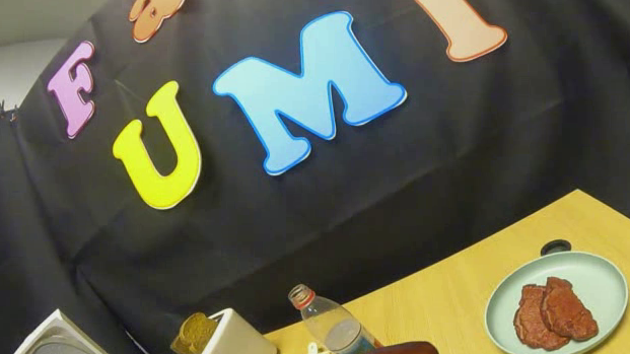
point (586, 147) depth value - 59.3 cm
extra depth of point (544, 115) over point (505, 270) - 15.1 cm
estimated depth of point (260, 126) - 79.0 cm
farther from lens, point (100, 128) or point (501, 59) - point (100, 128)
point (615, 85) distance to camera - 52.9 cm
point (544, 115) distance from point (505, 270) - 43.9 cm
